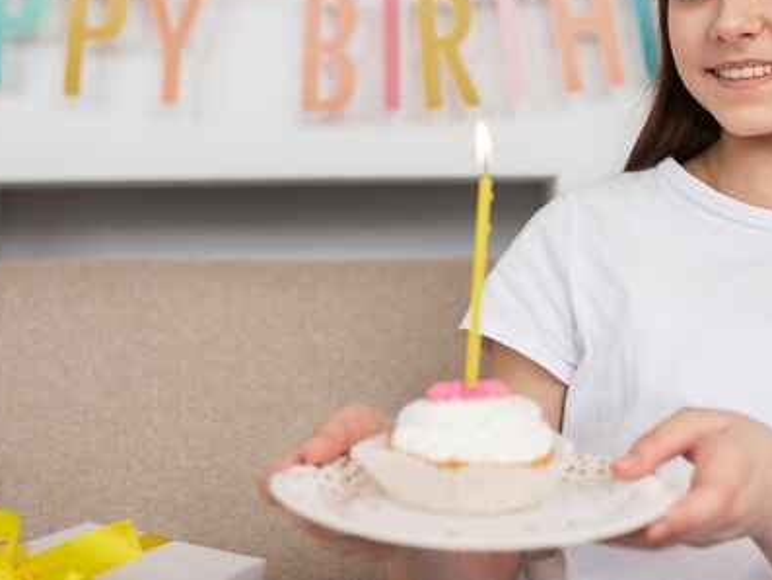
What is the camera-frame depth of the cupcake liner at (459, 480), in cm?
65.6
